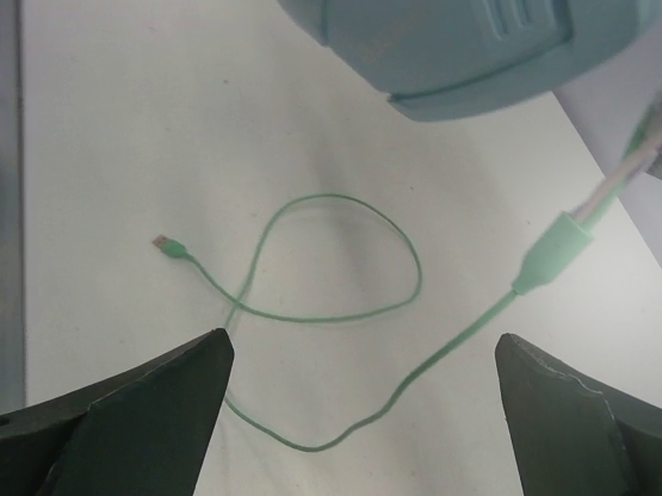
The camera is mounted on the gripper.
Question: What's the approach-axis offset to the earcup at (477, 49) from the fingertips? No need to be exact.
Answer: Close to 70 mm.

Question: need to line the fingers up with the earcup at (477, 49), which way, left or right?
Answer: That's right.

